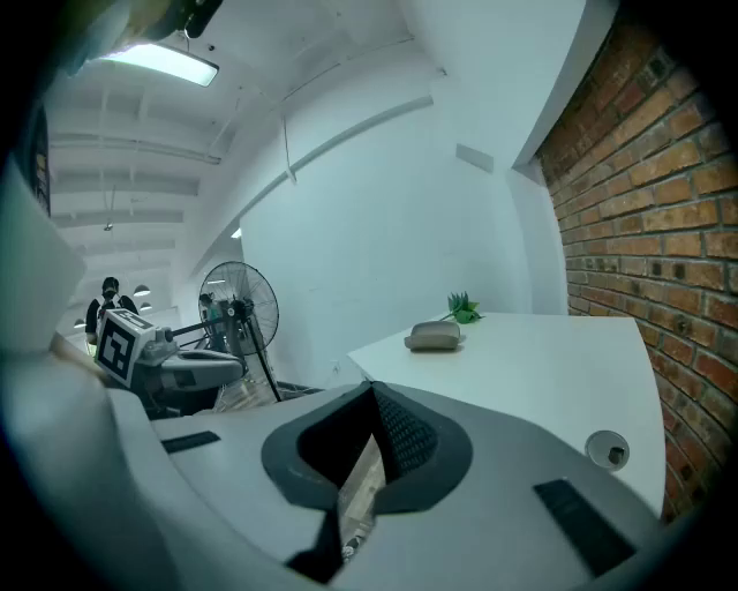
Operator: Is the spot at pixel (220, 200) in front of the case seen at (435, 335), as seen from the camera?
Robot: nope
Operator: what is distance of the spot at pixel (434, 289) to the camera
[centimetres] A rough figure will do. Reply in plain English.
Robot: The spot at pixel (434, 289) appears at a camera distance of 101 cm.
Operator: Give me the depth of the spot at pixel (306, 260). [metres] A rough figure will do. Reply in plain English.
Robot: In camera coordinates, the spot at pixel (306, 260) has a depth of 1.39 m.
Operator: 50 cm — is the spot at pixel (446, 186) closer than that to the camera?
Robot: nope
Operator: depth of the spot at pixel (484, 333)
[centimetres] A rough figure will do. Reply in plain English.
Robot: The spot at pixel (484, 333) is at a depth of 52 cm.
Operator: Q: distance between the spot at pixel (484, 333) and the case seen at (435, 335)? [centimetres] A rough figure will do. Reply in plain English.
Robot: distance from the spot at pixel (484, 333) to the case seen at (435, 335) is roughly 20 cm
